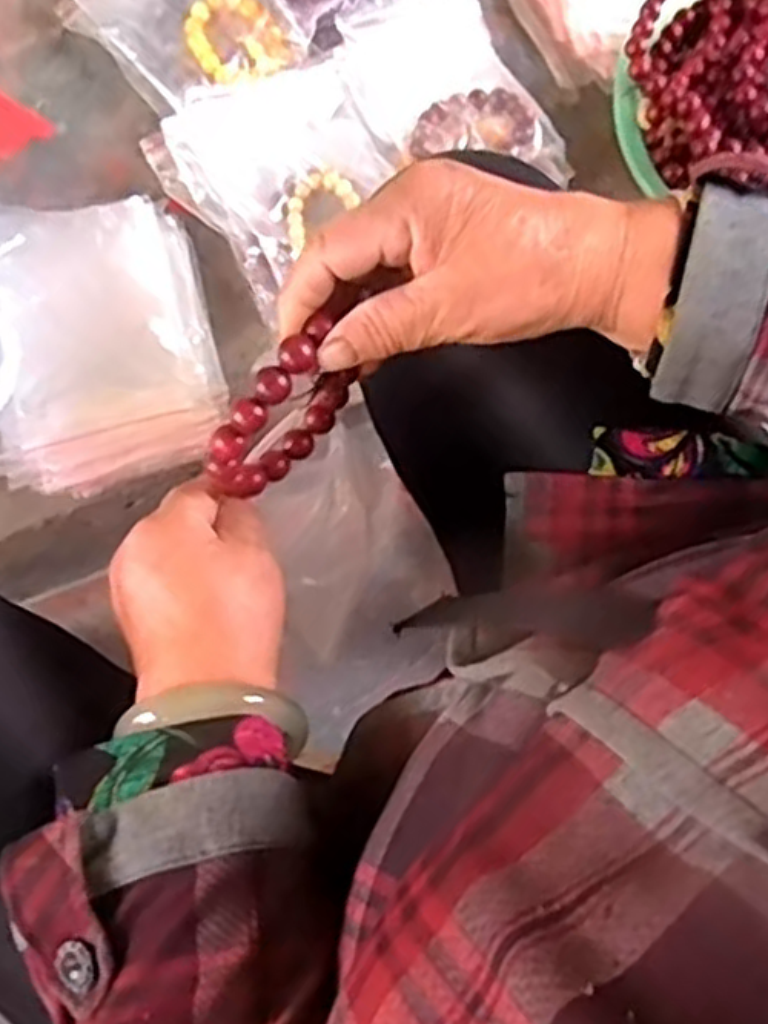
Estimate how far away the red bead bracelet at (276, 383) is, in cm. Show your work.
Endpoints: (368, 292), (208, 492)
Physical size ≈ 10.7 cm
Apparent size = √((368 - 208)² + (492 - 292)²) = 256 px
Focal length ≈ 950 px
Depth = focal length · physical size / apparent size = 950 · 10.7 / 256 = 39.7 cm
